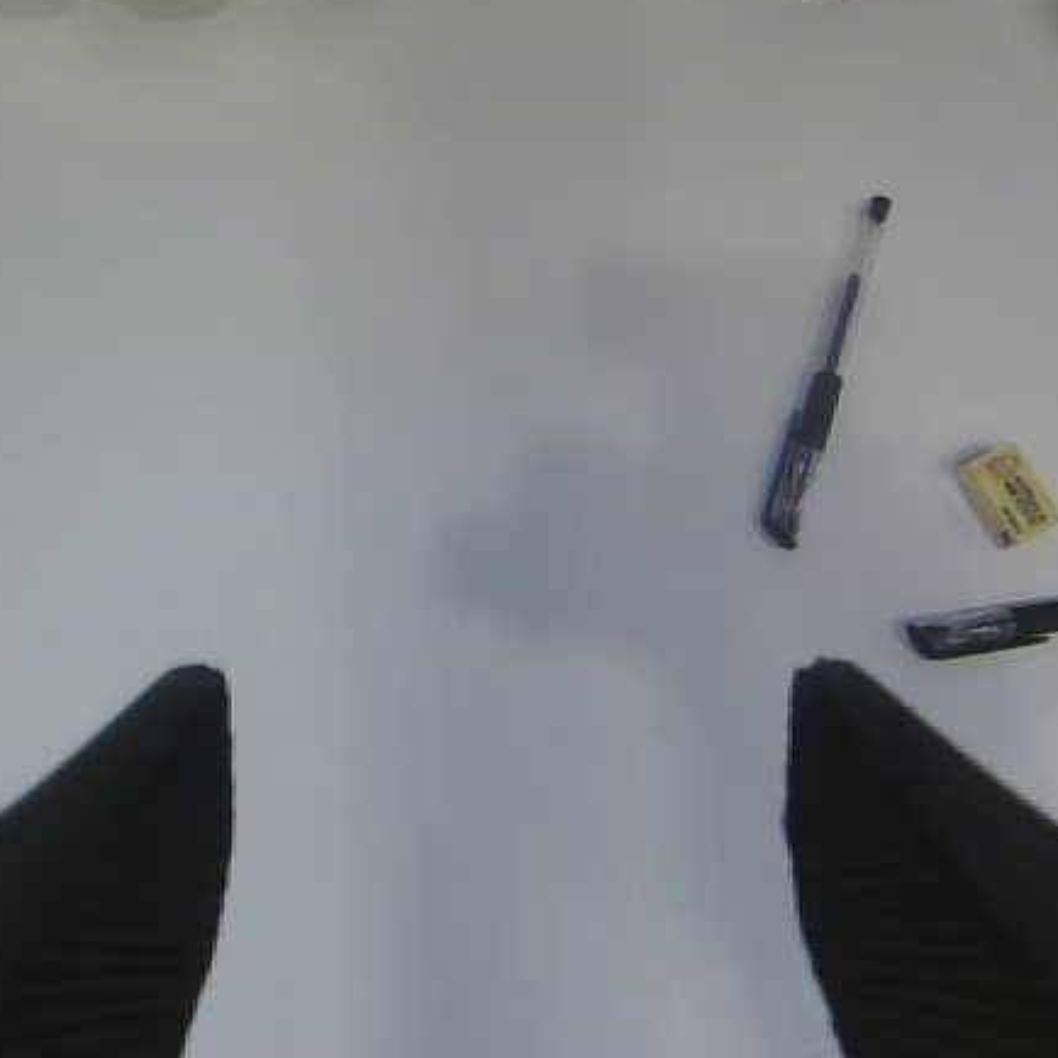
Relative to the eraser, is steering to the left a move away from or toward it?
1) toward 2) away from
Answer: 2)
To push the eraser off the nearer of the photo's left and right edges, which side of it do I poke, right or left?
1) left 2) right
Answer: 1)
